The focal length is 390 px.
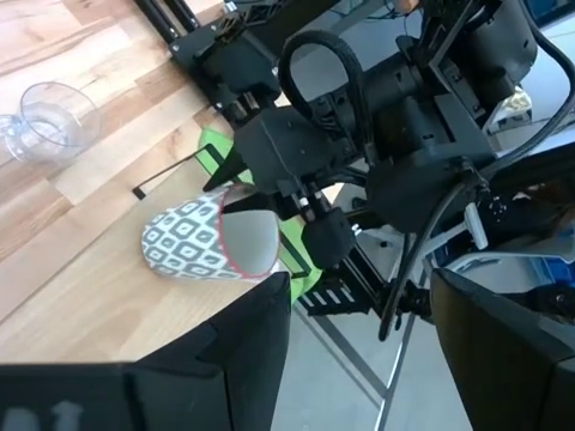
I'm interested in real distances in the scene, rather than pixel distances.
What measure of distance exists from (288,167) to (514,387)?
20.7 cm

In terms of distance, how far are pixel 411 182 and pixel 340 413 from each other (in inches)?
77.22

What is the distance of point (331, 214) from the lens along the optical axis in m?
0.311

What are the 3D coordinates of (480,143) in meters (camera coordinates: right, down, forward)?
(0.112, -0.042, 0.214)

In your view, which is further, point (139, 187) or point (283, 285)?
point (139, 187)

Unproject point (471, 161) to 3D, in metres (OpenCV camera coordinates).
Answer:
(0.106, -0.032, 0.215)

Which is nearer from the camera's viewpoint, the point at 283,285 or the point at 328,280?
the point at 283,285

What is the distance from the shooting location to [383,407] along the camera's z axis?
2.140m

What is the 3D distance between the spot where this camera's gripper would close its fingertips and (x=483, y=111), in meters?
0.209

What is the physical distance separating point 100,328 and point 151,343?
4.8cm

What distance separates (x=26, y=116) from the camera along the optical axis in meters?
0.480

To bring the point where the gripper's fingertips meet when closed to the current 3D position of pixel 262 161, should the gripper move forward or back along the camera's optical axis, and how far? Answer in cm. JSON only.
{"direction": "forward", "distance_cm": 15.7}

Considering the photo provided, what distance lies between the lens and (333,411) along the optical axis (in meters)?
1.864

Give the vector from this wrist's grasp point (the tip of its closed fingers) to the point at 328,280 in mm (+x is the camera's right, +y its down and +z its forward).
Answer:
(74, 126, 755)

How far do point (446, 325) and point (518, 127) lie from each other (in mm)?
4550

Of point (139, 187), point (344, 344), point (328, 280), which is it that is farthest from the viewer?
point (344, 344)

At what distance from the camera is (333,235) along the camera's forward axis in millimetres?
304

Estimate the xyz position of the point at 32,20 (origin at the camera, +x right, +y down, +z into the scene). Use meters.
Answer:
(-0.315, -0.242, 0.512)

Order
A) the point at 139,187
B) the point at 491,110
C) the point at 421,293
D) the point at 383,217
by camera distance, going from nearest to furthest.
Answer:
the point at 383,217 → the point at 491,110 → the point at 139,187 → the point at 421,293

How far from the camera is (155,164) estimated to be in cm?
58.3

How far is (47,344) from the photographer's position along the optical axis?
0.315 metres

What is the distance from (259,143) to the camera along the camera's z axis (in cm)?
26.5

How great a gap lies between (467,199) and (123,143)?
1.564 feet

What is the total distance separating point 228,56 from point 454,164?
49.5 cm

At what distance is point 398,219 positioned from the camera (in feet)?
0.781

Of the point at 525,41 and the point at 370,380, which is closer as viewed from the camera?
the point at 525,41

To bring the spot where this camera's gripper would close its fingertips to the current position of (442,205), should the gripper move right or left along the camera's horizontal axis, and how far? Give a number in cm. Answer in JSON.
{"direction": "right", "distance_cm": 7.4}
